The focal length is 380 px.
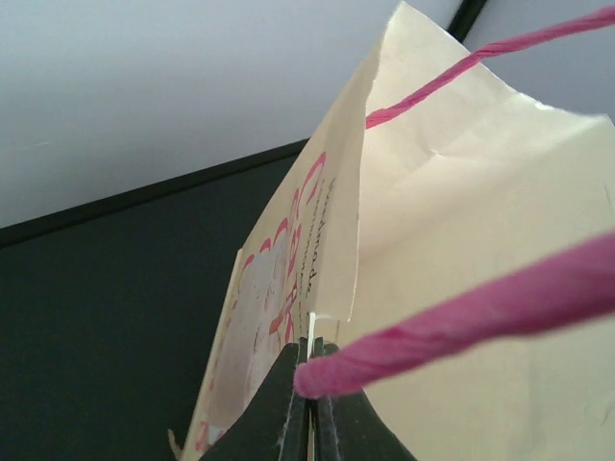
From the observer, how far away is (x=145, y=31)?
0.342 meters

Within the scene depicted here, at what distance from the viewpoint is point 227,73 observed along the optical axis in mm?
432

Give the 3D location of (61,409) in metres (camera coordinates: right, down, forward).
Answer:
(-0.205, 0.147, 0.309)

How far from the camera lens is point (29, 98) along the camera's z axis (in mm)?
324

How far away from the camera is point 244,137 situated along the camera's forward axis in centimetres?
53.2

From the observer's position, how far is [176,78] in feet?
1.302

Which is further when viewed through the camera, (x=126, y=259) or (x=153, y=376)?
(x=126, y=259)

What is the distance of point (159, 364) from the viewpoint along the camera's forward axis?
1.146 feet

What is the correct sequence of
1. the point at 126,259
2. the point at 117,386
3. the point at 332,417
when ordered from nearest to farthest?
the point at 332,417
the point at 117,386
the point at 126,259

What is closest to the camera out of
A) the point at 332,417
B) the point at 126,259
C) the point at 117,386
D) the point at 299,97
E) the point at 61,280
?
the point at 332,417

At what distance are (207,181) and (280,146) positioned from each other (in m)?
0.142

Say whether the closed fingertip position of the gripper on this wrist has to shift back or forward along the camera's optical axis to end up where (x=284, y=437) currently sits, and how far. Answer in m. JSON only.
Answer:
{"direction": "back", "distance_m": 0.043}

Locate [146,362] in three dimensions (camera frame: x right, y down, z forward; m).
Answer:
(-0.151, 0.121, 0.348)

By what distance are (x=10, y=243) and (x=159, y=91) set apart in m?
0.222

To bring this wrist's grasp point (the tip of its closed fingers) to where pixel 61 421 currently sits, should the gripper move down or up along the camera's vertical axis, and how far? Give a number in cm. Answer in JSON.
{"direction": "down", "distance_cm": 12.1}

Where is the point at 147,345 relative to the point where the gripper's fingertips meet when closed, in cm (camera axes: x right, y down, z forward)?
(-15.4, 7.4, 26.2)

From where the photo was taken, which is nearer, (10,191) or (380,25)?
(10,191)

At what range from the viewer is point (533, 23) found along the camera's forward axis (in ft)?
1.850

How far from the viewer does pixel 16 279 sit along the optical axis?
36.3 centimetres

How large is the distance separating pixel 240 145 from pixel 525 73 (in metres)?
0.466

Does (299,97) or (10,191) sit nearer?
(10,191)

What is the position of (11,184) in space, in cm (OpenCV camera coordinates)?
(-29.7, -4.8, 37.2)

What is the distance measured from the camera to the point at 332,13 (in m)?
0.461

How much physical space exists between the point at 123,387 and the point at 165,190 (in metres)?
0.242

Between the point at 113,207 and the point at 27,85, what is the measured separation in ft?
0.519

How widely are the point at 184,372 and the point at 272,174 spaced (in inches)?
11.47

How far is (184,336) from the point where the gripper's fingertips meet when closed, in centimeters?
31.0
